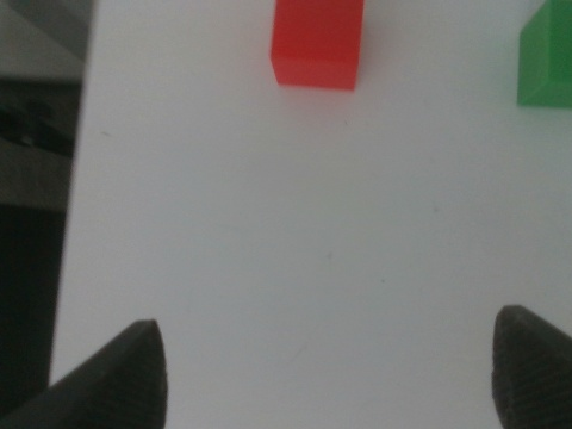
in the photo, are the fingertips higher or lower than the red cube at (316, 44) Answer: lower
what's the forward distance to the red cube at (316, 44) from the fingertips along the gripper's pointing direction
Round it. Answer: about 20 cm
